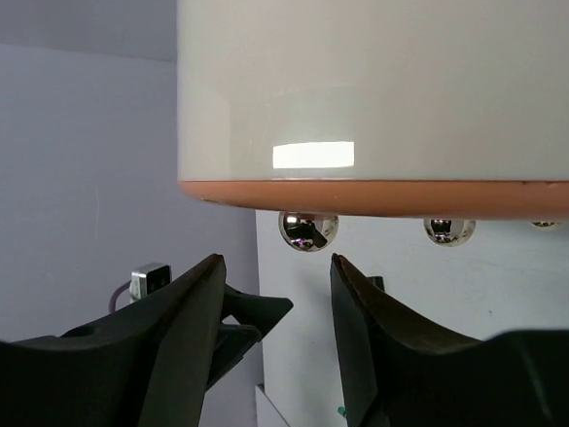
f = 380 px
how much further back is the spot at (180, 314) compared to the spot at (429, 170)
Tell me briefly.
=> About 2.7 cm.
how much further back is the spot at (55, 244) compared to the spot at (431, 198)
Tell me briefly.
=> About 67.6 cm.
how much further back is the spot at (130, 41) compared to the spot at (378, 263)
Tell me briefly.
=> About 27.3 cm.
